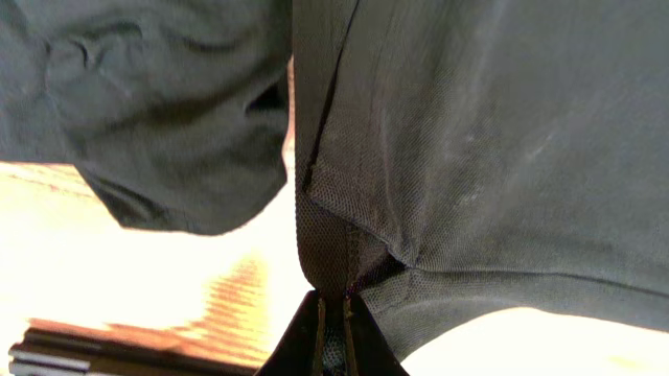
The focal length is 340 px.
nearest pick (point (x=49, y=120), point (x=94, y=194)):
point (x=49, y=120)
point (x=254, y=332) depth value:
26 cm
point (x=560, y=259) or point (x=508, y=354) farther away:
point (x=508, y=354)
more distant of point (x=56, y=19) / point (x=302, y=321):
point (x=56, y=19)
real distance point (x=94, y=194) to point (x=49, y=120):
5 cm
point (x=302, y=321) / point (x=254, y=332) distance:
21 cm
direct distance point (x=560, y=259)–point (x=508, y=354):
11 cm
